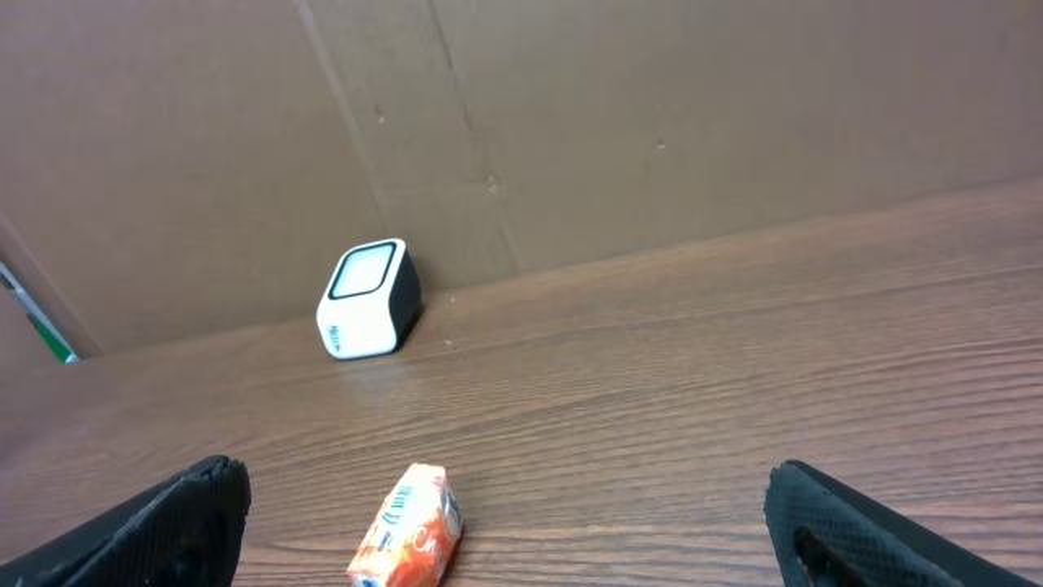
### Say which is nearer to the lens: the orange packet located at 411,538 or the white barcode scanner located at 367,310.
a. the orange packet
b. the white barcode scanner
a. the orange packet

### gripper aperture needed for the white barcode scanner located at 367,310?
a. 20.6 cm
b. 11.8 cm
b. 11.8 cm

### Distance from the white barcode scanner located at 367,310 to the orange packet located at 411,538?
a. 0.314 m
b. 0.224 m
a. 0.314 m

